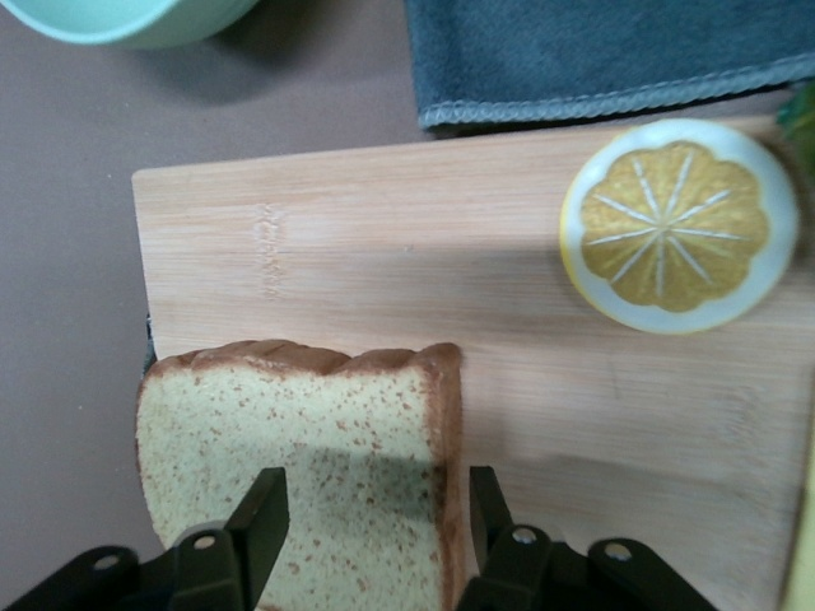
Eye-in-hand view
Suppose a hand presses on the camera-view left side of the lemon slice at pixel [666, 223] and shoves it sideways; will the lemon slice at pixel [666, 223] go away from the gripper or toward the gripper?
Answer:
away from the gripper
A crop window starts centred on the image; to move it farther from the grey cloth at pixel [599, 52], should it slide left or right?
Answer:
left
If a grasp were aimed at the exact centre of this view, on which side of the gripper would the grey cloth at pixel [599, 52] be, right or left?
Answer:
right
